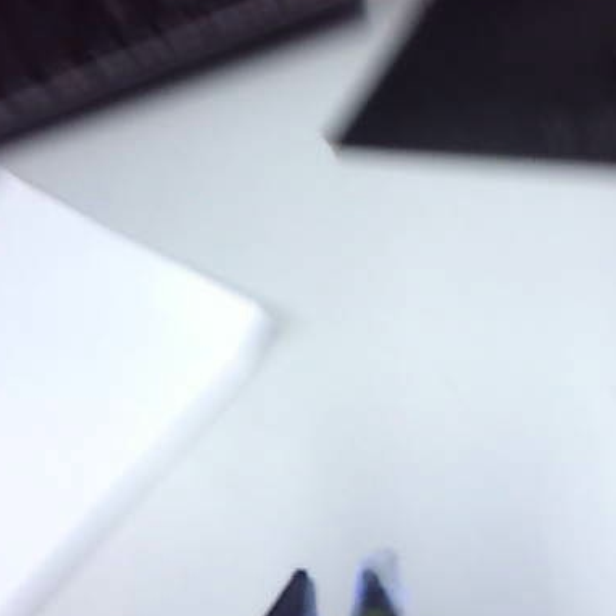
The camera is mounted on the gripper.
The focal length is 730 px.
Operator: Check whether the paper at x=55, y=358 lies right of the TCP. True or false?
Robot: false
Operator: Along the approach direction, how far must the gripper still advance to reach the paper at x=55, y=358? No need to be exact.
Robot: Something like 16 centimeters.
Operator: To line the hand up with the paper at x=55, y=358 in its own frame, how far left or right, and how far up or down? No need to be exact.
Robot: Go 13 centimeters to the left and 9 centimeters down.
